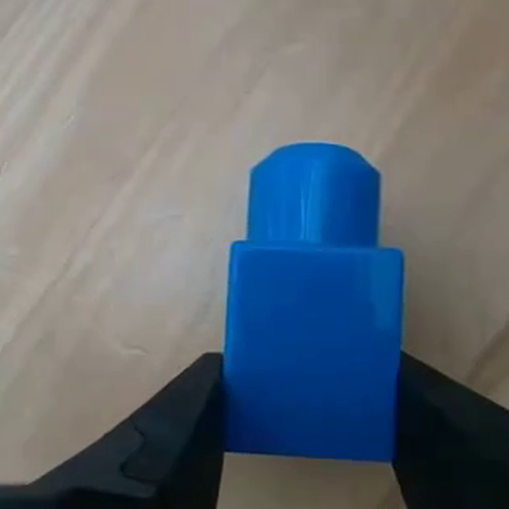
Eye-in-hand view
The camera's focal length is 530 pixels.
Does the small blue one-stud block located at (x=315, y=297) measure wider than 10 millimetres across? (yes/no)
yes
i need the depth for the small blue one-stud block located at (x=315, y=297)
about 9.0 centimetres
